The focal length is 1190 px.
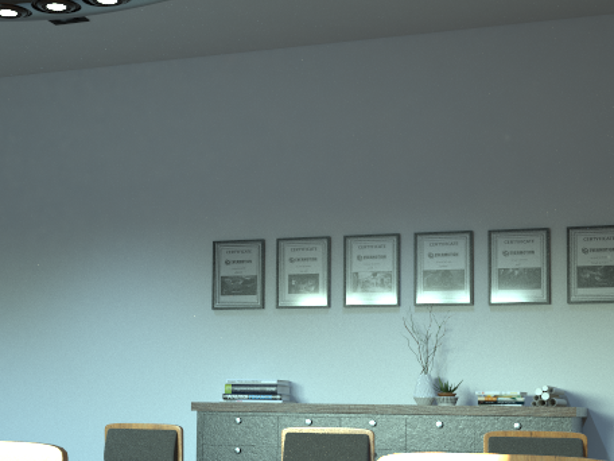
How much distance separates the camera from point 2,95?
30.0 feet

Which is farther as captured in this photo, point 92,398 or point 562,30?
point 92,398

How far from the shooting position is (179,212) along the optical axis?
853 centimetres

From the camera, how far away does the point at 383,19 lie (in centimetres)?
789

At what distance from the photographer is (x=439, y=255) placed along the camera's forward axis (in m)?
7.90

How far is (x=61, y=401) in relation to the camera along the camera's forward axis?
8600 mm

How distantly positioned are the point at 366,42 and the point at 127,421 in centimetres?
313

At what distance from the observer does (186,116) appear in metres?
8.62

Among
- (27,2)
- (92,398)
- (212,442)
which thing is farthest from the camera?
(92,398)

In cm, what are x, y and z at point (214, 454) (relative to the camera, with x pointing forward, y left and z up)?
(740, 58, -141)

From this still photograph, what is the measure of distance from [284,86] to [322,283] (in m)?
1.42

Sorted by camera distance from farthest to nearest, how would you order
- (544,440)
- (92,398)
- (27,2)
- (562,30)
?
(92,398) → (562,30) → (544,440) → (27,2)

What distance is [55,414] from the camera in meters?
8.60

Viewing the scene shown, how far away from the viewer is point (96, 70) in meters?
8.90

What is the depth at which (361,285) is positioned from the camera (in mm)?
8022

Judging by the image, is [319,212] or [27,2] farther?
[319,212]

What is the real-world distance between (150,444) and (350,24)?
3817mm

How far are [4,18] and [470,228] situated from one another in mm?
4377

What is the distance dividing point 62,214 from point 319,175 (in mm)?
2002

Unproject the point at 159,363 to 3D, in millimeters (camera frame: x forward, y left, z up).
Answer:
(8405, 1049, -943)

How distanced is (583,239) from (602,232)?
0.39 ft

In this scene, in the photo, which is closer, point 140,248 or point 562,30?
point 562,30

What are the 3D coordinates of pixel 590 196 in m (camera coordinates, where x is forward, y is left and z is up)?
(7.69, -1.77, 0.21)
